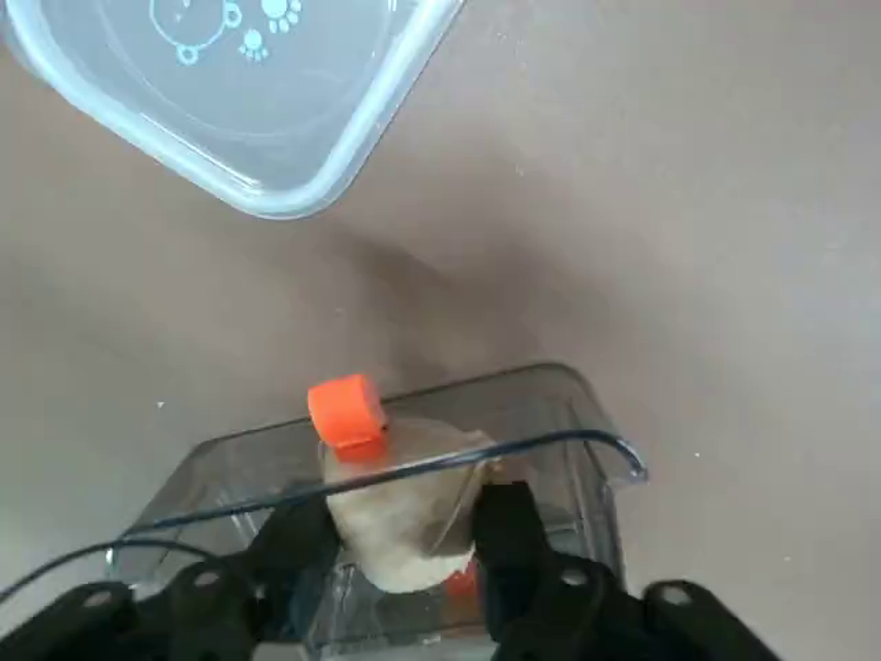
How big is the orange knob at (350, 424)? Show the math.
Physical span ≈ 2.2 cm
Edge pixels: (334, 379), (363, 460)
Span in pixels = √((363 − 334)² + (460 − 379)²) = 86 px
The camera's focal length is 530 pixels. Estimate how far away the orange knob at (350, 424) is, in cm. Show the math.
Depth = focal length × physical span / span in pixels = 530 × 2.2 / 86 = 13.6 cm
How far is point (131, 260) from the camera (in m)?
0.195
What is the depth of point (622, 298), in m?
0.198
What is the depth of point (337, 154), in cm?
17.7
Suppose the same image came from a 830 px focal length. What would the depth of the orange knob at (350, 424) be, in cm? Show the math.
Depth = focal length × physical span / span in pixels = 830 × 2.2 / 86 = 21.2 cm
